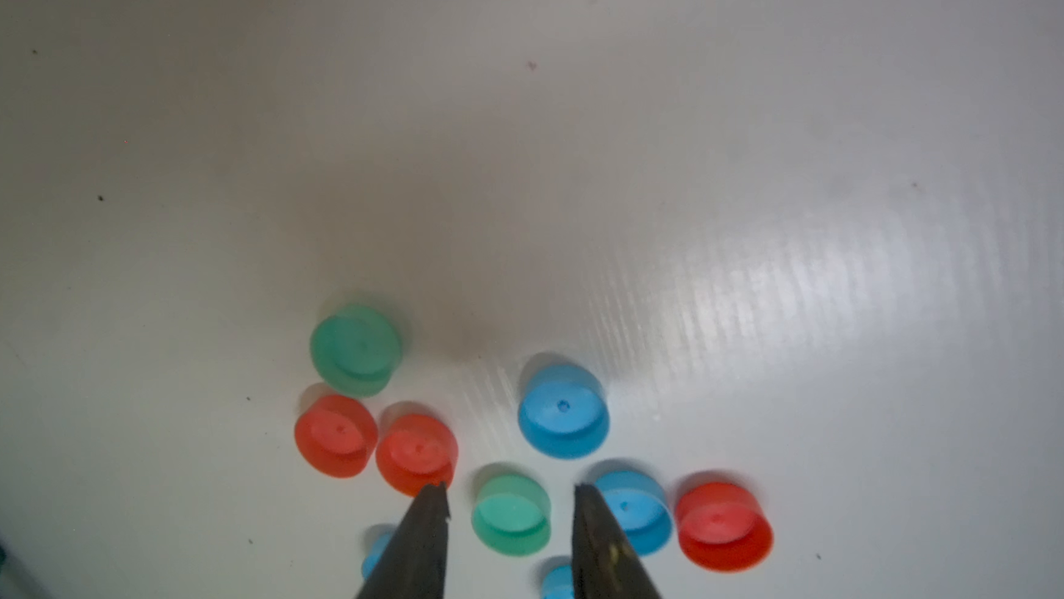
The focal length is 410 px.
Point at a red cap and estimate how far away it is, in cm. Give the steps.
Pixel: (334, 427)
Opposite edges: (310, 408), (366, 464)
Size in the image = sqrt((366 - 310)**2 + (464 - 408)**2) = 79 px
Physical size ~ 2.6 cm
Distance from the camera = focal length * physical size / size in the image = 410 * 2.6 / 79 = 13.5 cm
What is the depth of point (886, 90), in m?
0.086
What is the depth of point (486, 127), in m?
0.101
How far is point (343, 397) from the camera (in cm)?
13.7
